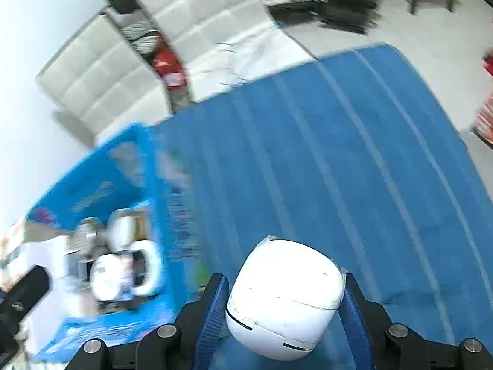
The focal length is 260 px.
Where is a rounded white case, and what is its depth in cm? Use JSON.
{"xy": [286, 300], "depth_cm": 9.6}
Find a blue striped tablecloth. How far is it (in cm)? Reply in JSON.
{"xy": [348, 178], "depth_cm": 30.5}
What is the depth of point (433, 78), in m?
1.089
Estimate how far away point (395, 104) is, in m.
0.315
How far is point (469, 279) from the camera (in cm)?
24.0
